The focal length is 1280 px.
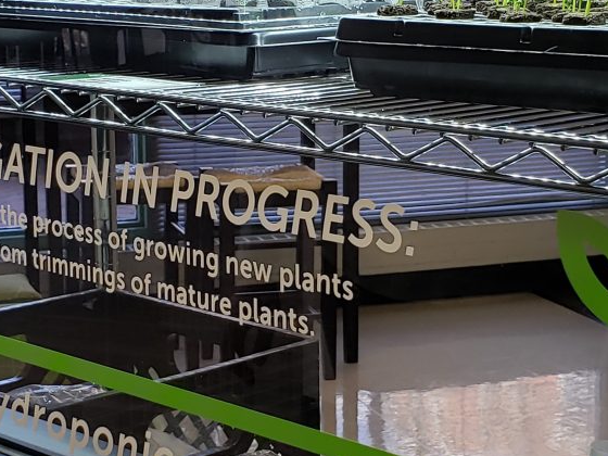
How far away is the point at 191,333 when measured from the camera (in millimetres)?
1145

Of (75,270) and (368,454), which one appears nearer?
(368,454)

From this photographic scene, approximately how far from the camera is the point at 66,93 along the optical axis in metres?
1.25

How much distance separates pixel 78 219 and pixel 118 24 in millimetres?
195

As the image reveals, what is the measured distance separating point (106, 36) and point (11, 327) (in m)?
0.31

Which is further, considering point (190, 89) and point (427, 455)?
point (190, 89)

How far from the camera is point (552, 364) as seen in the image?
0.89m

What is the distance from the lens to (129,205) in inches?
47.0

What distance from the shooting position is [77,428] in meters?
1.21

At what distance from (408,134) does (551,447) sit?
0.25 metres

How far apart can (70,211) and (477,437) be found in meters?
0.51

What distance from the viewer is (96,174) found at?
123cm

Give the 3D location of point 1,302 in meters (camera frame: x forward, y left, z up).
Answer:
(1.29, 0.31, -0.08)

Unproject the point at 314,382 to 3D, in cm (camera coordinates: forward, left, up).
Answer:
(104, -1, -12)

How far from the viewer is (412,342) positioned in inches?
38.9

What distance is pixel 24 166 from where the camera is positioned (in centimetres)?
129

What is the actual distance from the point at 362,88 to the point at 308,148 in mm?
68

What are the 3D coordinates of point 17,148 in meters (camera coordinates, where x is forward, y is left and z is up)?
(1.30, 0.29, 0.08)

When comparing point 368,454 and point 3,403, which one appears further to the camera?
point 3,403

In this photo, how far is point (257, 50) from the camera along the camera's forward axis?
113 cm

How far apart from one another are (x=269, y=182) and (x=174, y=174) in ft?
0.42
